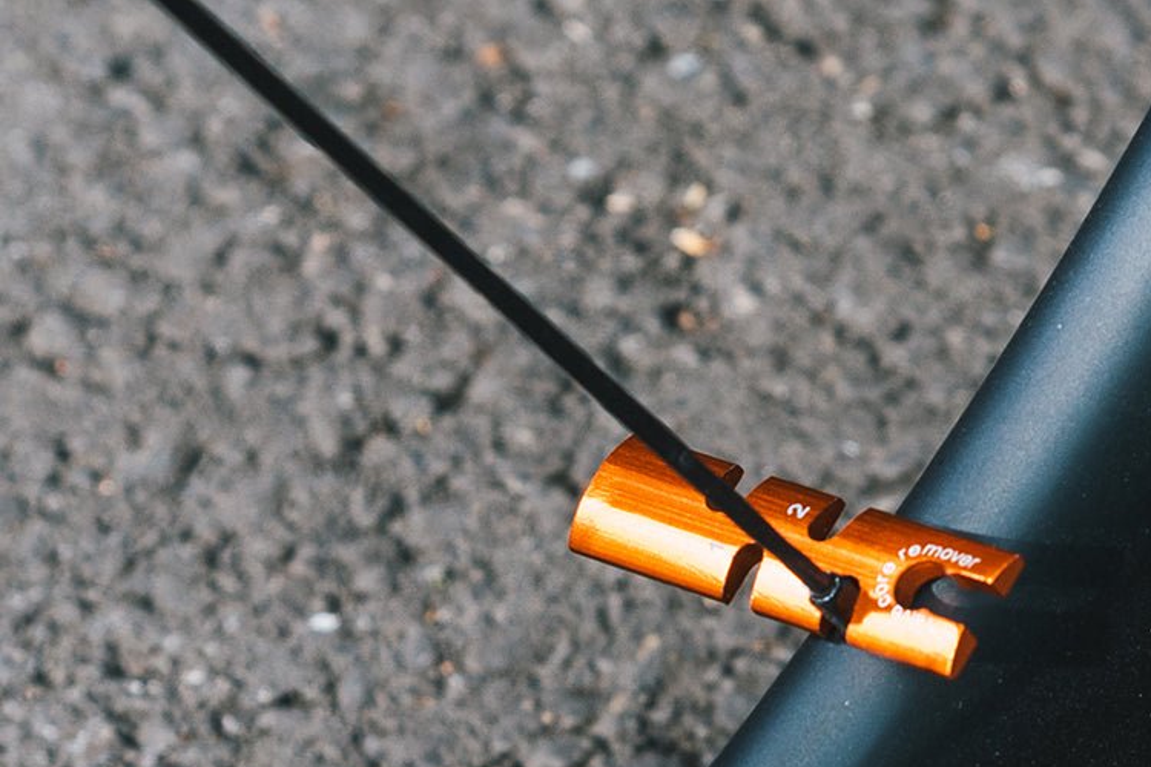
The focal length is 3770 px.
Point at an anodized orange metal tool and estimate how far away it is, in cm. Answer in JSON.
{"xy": [725, 554], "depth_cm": 36.2}
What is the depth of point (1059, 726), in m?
0.36
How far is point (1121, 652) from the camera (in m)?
0.37
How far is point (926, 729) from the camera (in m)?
0.36
